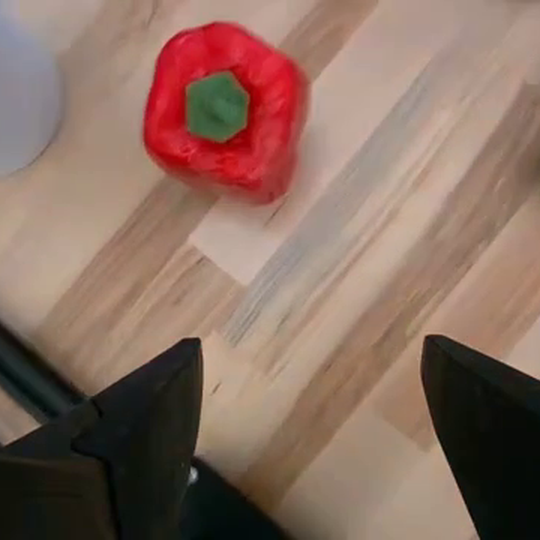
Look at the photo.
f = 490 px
The red pepper has a width of 66 mm.
The red pepper sits 195 mm from the camera.
